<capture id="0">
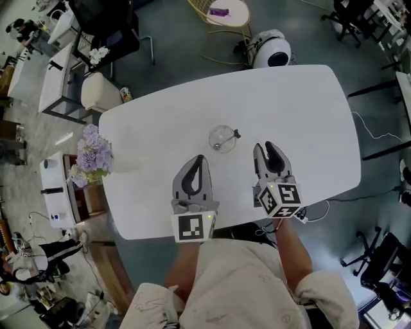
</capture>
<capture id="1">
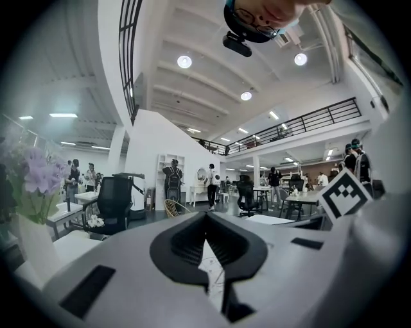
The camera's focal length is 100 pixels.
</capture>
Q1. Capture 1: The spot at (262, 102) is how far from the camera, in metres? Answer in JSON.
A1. {"answer_m": 5.19}

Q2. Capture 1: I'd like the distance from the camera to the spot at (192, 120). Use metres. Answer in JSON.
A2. {"answer_m": 8.95}

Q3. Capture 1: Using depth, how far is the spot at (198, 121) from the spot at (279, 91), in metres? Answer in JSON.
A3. {"answer_m": 7.16}

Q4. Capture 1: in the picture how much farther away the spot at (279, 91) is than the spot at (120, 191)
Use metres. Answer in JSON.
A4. {"answer_m": 2.84}

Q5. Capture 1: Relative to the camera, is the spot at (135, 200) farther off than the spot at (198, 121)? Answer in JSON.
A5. {"answer": false}

